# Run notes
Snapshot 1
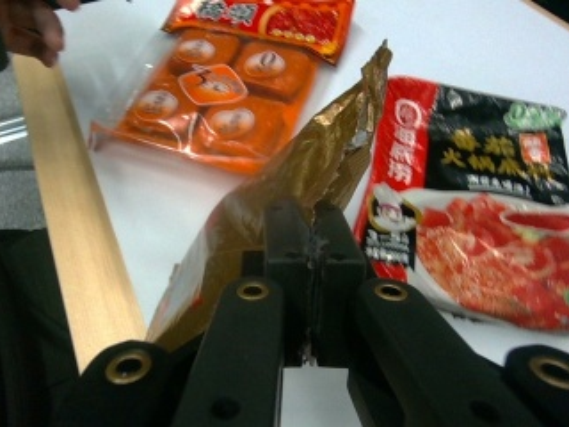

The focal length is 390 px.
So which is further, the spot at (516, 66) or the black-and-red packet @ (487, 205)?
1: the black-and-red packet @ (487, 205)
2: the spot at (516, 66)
2
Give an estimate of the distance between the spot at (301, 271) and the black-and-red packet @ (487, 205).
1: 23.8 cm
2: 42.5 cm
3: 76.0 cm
1
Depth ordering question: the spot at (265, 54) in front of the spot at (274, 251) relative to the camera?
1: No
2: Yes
1
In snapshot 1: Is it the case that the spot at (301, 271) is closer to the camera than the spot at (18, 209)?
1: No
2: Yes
2
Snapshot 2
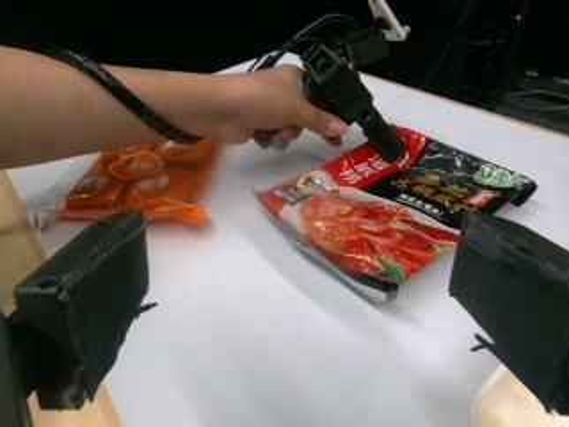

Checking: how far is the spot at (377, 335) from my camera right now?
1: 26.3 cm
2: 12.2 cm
1
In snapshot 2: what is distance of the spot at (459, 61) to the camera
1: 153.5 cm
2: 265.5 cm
1
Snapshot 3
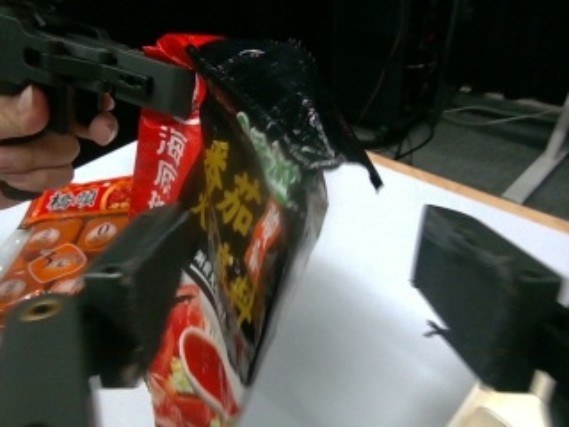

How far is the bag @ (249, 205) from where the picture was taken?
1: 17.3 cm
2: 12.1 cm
2
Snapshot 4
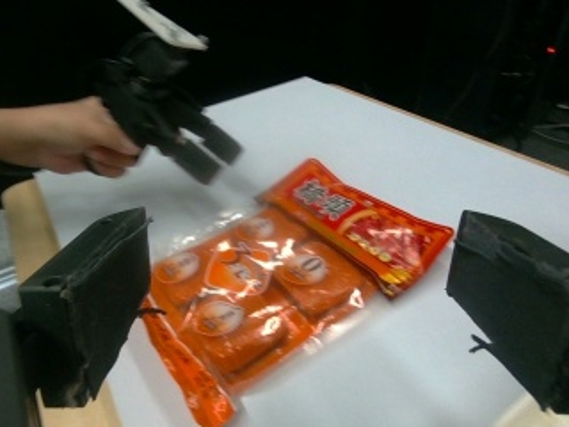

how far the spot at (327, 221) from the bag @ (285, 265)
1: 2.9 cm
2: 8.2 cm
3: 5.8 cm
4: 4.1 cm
2
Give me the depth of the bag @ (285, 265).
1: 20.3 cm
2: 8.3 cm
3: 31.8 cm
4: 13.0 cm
3
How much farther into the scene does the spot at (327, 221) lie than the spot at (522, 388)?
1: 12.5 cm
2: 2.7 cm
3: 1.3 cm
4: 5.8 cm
1
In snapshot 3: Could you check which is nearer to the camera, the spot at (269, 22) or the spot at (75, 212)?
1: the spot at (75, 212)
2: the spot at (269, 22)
1
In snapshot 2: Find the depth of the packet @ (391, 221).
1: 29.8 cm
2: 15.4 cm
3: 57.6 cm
1
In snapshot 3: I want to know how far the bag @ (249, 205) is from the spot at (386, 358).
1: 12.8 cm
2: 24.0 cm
2
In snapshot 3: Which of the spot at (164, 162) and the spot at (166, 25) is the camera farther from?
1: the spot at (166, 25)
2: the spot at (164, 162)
1
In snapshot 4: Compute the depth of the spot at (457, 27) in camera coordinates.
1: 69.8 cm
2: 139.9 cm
2
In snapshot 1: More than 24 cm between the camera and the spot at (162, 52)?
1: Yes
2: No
1
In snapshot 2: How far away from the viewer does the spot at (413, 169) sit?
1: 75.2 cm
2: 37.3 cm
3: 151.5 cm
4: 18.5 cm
2
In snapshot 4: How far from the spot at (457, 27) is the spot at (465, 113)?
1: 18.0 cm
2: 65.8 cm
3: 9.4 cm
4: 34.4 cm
4
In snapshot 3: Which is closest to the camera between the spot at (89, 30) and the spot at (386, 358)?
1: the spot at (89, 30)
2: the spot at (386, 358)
1
